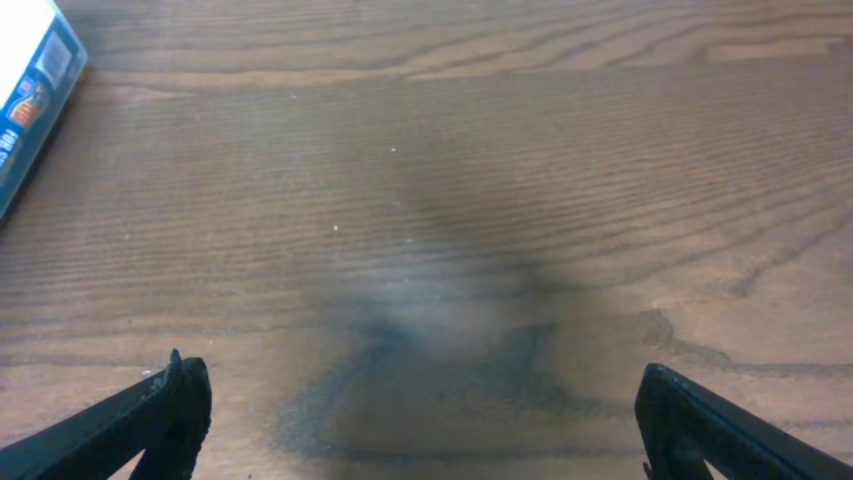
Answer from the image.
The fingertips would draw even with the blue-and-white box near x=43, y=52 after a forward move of 20cm.
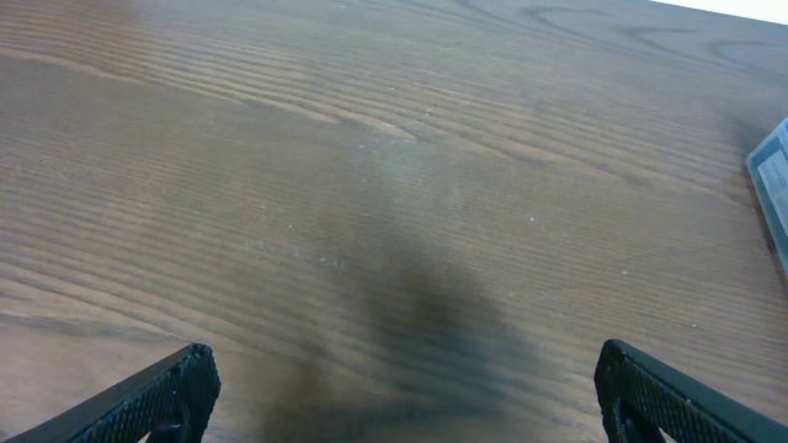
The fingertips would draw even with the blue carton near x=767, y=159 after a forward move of 22cm.
